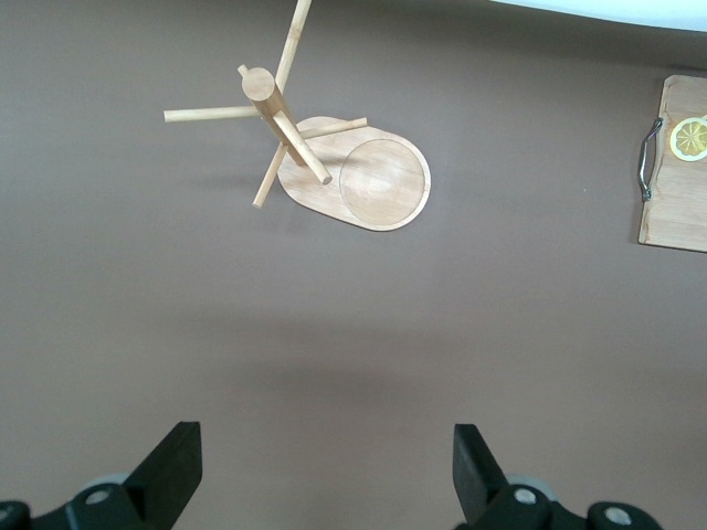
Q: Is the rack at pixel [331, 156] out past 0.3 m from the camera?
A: yes
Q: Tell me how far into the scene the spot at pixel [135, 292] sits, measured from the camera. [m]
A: 0.608 m
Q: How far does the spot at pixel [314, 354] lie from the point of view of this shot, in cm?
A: 62.3 cm
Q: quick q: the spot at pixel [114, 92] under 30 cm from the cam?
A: no
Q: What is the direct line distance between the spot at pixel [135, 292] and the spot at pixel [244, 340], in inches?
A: 6.7 in
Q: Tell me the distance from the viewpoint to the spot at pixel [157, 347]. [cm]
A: 61.5 cm
